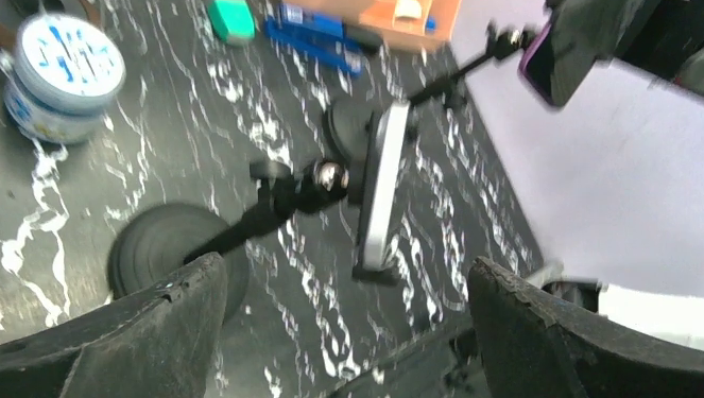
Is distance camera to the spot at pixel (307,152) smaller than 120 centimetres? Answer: yes
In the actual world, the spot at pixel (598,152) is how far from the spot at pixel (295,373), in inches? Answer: 24.8 inches
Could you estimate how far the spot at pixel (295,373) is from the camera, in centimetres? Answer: 41.2 centimetres
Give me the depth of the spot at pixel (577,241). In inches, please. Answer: 31.7 inches
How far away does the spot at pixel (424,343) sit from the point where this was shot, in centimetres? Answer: 53.7 centimetres
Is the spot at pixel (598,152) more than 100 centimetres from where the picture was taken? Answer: no
